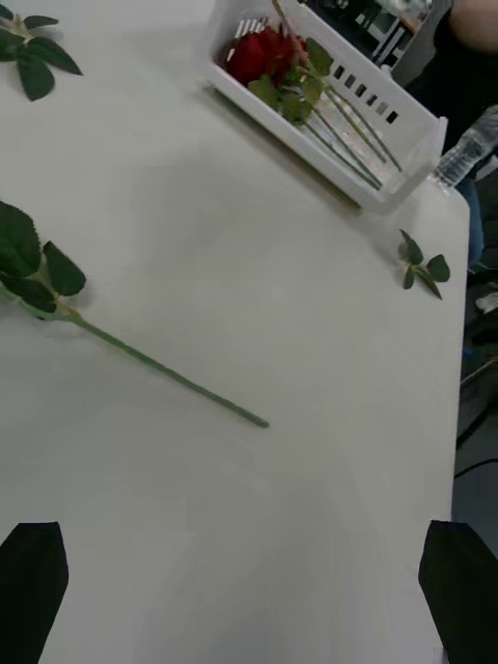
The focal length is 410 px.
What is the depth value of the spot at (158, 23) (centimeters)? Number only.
64.4

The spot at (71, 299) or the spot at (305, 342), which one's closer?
spot at (71, 299)

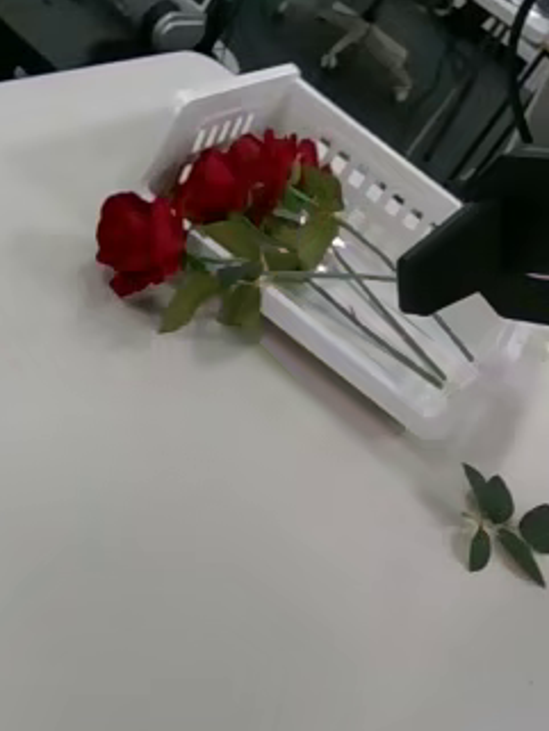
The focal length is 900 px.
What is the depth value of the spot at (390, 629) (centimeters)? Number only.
61.3

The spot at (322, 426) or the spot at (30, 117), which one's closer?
spot at (322, 426)

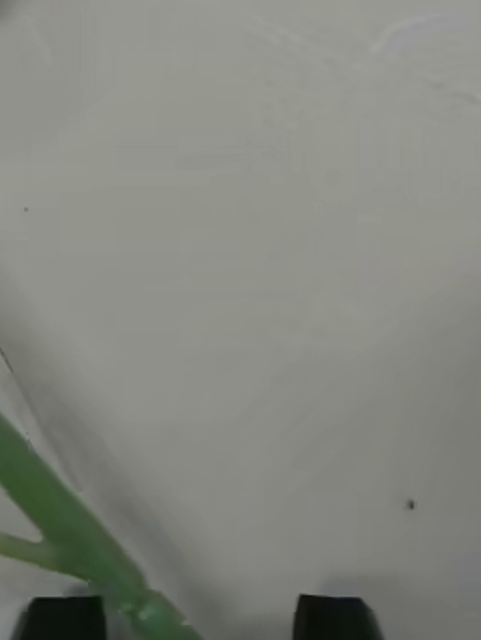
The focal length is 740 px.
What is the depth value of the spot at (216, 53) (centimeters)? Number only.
10.2

